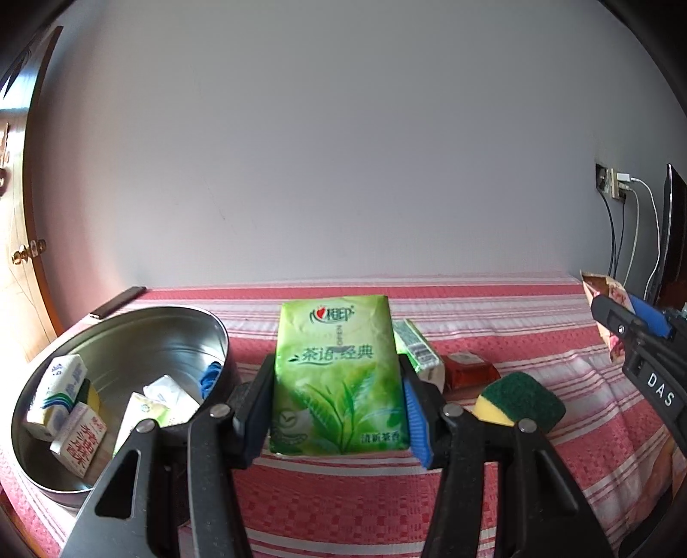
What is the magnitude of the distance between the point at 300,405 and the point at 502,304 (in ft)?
1.239

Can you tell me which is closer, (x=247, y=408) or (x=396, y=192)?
(x=247, y=408)

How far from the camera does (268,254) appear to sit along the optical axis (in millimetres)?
487

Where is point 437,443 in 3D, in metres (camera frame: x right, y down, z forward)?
(0.030, 0.045, 0.065)

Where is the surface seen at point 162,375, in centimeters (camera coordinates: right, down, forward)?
(-19.8, 9.4, 24.4)

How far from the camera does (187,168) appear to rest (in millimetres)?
421

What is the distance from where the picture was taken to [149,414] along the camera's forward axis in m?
0.136

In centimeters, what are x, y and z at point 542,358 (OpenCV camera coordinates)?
(23.7, 7.5, 22.6)

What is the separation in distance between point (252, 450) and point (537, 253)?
24.09 inches

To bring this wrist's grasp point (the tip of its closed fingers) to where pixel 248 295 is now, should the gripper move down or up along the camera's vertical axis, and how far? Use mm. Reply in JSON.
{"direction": "up", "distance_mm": 31}

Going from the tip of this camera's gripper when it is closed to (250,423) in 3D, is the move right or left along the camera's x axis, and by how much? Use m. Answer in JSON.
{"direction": "left", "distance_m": 0.027}

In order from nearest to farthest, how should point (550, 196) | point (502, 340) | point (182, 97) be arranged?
point (502, 340) < point (182, 97) < point (550, 196)

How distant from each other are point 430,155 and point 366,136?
0.381 feet

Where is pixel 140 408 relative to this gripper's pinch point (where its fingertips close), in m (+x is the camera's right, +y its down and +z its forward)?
(-0.143, 0.049, 0.009)

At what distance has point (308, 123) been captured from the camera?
384 millimetres

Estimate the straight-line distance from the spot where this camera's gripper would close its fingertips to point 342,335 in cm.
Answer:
2.9

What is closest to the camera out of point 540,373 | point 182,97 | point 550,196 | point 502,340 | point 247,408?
point 247,408

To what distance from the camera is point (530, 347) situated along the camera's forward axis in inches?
9.84

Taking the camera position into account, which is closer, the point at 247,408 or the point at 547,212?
the point at 247,408

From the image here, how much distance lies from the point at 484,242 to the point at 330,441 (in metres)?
0.489

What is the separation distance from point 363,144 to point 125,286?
67.1 centimetres

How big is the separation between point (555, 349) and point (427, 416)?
29.3 centimetres

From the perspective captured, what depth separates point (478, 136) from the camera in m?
0.367

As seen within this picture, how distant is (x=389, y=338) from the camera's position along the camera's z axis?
0.352 ft

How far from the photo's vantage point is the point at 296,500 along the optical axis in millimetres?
130

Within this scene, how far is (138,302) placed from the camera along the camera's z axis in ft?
1.484
